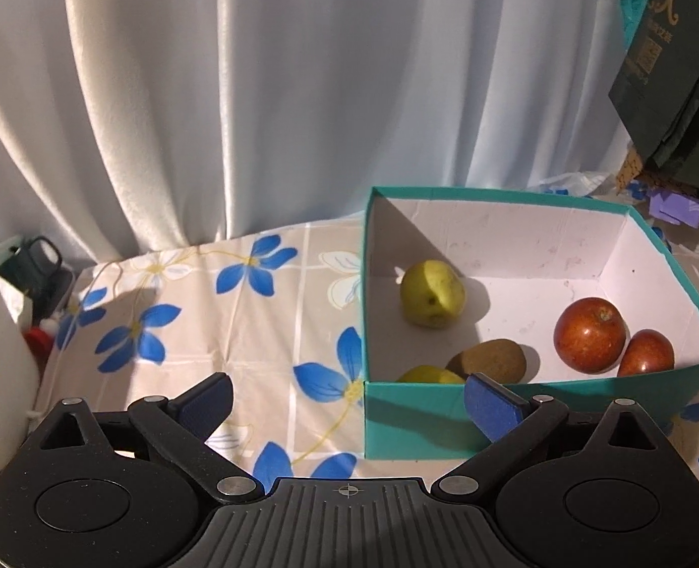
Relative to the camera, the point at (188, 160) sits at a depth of 14.7 inches.
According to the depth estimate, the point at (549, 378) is 11.5 inches from the camera.
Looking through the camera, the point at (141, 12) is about 9.6 inches away.
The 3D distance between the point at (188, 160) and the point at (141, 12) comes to 6.9 inches.
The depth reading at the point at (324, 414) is 11.2 inches.
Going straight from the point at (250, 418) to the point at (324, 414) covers 2.3 inches.
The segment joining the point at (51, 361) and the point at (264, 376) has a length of 10.1 inches.
